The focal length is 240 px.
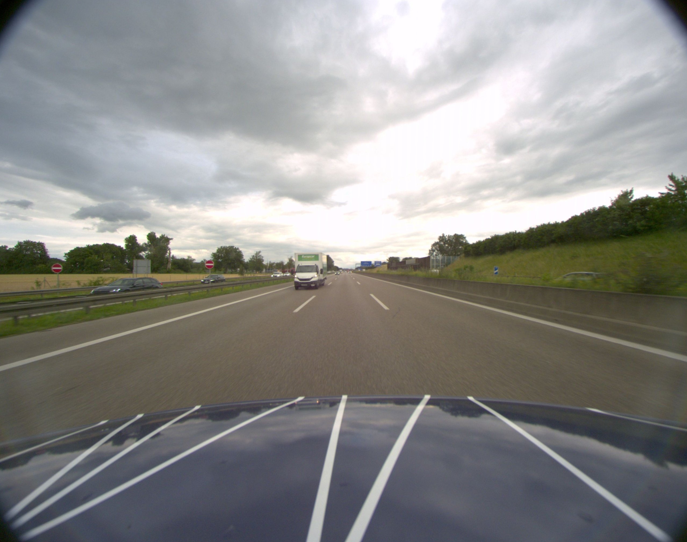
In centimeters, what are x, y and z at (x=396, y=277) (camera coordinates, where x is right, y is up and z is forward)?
(631, -74, 2924)

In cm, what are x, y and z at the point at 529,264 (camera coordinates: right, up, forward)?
(3590, 127, 4699)

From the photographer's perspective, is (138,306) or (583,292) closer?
(583,292)

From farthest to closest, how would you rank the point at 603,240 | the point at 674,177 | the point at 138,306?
the point at 603,240, the point at 674,177, the point at 138,306

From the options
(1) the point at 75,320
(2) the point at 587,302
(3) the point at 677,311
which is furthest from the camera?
(1) the point at 75,320

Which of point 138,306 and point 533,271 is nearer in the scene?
point 138,306

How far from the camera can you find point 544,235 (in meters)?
51.1

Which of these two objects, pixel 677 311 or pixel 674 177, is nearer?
pixel 677 311

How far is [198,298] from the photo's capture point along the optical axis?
1526 cm

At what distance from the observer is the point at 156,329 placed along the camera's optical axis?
24.8 feet

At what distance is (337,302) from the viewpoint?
12.8m

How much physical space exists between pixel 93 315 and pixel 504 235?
3050 inches

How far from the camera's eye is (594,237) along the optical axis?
42.1 metres

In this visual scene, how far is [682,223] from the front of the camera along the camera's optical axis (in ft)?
99.0

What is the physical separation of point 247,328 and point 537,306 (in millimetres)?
8905

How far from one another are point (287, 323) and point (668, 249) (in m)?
44.2

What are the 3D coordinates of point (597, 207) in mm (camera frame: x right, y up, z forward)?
(43296, 10710, 41464)

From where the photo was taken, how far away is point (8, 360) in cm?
505

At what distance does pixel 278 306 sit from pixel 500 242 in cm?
6957

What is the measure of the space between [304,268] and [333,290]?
3.89 m

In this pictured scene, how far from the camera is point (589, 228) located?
4150cm

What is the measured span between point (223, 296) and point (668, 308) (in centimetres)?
1932

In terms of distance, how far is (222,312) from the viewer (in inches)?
414
